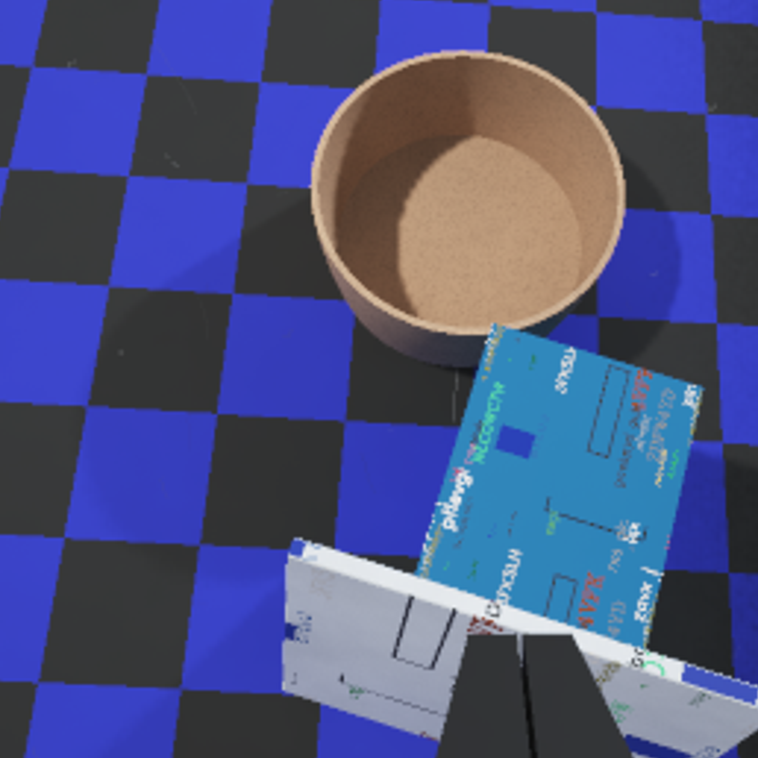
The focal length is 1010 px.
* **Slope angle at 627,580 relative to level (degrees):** 0 deg
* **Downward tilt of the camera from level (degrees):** 75 deg
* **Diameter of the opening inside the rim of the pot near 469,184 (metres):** 0.126m
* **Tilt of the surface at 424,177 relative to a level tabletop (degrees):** 0 deg
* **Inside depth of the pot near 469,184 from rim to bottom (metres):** 0.062m
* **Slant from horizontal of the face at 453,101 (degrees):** 85 deg
